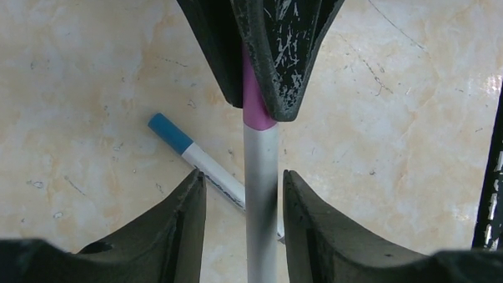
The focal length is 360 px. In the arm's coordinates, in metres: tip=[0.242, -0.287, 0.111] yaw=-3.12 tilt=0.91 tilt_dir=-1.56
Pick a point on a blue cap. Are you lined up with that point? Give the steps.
Blue cap: pixel (161, 124)
Where the gripper would land if lowered straight down: (244, 180)
Offset right in the image ≈ -0.053 m
Offset up in the image ≈ 0.029 m
Image right, in the arm's axes = (cos(yaw), sin(yaw)) = (cos(-3.12), sin(-3.12)) = (-1.000, -0.022)
Image up, in the arm's axes = (-sin(yaw), cos(yaw)) = (0.022, -1.000)
Move = offset right × image right + offset up × image up = -0.053 × (-1.000, -0.022) + 0.029 × (0.022, -1.000) = (0.054, -0.028) m
Goal = tip + move = (0.242, -0.287) + (0.054, -0.028) = (0.296, -0.315) m
Distance to move = √(0.054² + (-0.028)²) = 0.061 m
Lined up (within 0.02 m)? 0.061 ≥ 0.02, so no
